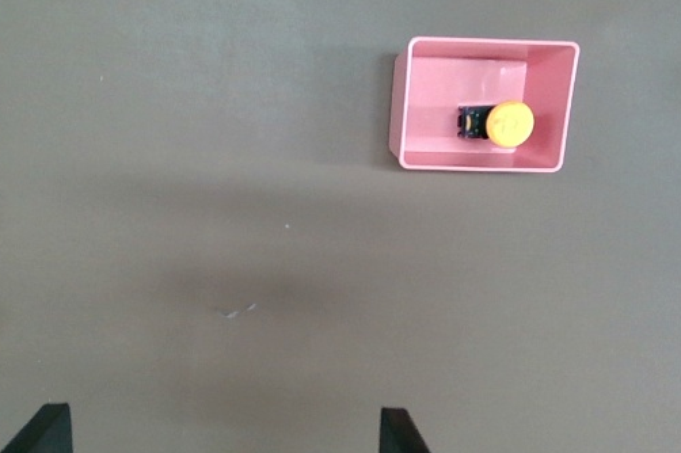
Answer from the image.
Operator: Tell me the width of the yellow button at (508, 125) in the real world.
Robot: Measured across, the yellow button at (508, 125) comes to 3.9 centimeters.
